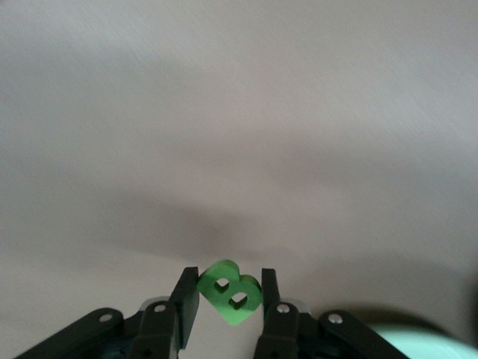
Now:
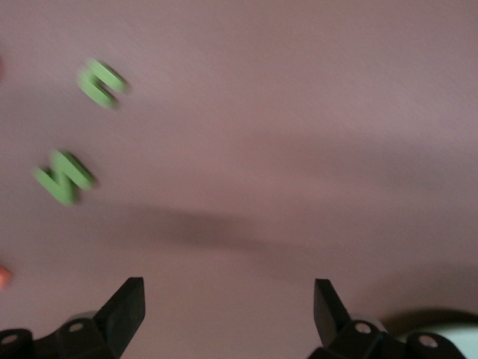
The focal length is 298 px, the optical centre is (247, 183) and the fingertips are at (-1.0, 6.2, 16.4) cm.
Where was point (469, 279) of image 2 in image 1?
[416, 273]
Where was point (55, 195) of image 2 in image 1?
out of view
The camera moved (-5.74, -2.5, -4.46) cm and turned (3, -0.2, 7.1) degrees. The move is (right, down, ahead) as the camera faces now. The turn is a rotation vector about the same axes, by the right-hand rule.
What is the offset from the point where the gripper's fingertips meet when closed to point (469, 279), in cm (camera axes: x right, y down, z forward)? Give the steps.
Match in image 1: (416, 273)
Lens distortion: small
Corrected for the turn = (416, 273) rotated by (-3, 0.2, -7.1) degrees = (431, 268)
Parallax in x = 431 - 469 = -38 px
Pixels from centre = 431 - 247 = 184 px
Depth = (focal length × move right - pixels from centre × move ahead) / parallax = (298 × (-5.74) - 184 × (-4.46)) / (-38) = (-1710.52 - (-820.64)) / (-38) = -889.88 / (-38) = 23.4 cm
Right of the camera ≈ 17.6 cm
Down from the camera ≈ 7.6 cm
Offset = (right, down, depth) - fingertips = (17.6, 7.6, 23.4) - (-1.0, 6.2, 16.4) = (18.6, 1.4, 7.0) cm
Is that point where the fingertips would close? no
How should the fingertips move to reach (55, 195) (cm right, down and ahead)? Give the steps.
Match in image 1: out of view, so can't triangulate
Depth ≈ 22.3 cm
Right of the camera = (x - centre x) × depth / focal length = (55 - 247) × 22.3 / 298 = -14.4 cm
Down from the camera = (y - centre y) × depth / focal length = (195 - 183) × 22.3 / 298 = 0.9 cm
Offset = (right, down, depth) - fingertips = (-14.4, 0.9, 22.3) - (-1.0, 6.2, 16.4) = (-13.4, -5.3, 5.9) cm
Is that point where the fingertips would close? no
